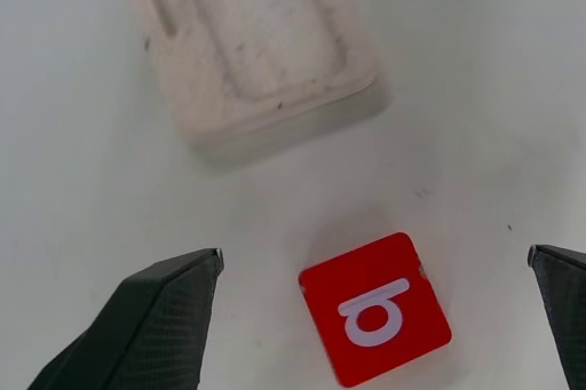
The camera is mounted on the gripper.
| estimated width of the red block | 3.0 cm |
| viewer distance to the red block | 11.3 cm |
